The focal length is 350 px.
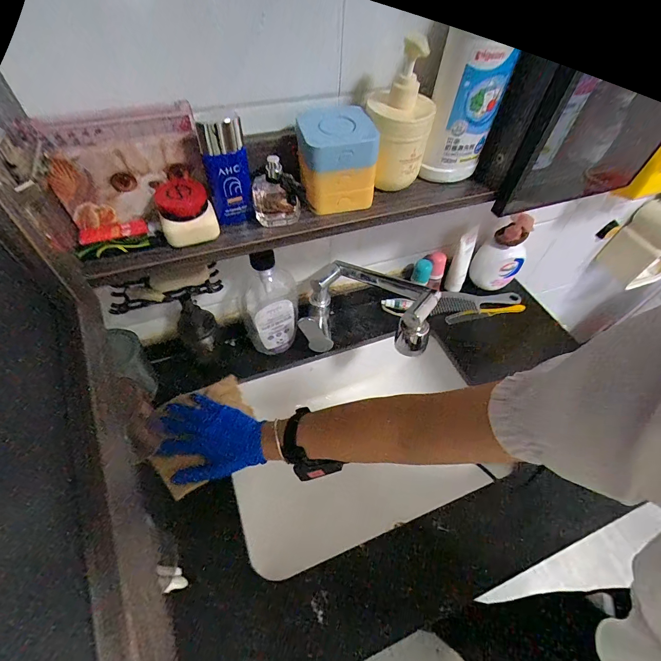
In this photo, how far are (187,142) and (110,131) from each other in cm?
6.7

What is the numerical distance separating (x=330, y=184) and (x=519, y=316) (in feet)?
1.772

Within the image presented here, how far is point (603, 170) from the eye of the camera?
0.525 m

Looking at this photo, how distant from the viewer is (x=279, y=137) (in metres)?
0.396

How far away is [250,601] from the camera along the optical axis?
0.436 metres

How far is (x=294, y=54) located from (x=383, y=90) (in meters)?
0.129

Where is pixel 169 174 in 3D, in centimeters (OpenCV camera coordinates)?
(-16.5, -16.0, 36.0)

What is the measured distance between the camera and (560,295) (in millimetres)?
1179

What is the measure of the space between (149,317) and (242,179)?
329 millimetres

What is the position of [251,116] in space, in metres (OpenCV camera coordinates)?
(-0.091, -0.247, 0.404)

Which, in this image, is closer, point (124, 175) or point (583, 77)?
point (124, 175)

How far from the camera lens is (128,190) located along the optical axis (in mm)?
358

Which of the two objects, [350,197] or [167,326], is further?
[167,326]

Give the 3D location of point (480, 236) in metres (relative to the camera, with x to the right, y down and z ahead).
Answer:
(0.300, -0.188, 0.700)

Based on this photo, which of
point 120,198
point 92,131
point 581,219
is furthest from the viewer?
point 581,219

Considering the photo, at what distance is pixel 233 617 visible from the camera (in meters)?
0.421

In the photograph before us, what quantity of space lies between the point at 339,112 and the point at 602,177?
1.412 feet

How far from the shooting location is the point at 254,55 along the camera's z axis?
507 mm

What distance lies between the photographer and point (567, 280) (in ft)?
3.642

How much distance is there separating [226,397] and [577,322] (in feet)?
4.314

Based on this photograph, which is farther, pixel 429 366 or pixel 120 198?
pixel 429 366

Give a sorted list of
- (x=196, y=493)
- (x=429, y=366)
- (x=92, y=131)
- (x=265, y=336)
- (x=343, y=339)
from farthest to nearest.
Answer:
1. (x=429, y=366)
2. (x=343, y=339)
3. (x=265, y=336)
4. (x=196, y=493)
5. (x=92, y=131)

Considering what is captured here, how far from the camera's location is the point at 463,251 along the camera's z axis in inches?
27.12
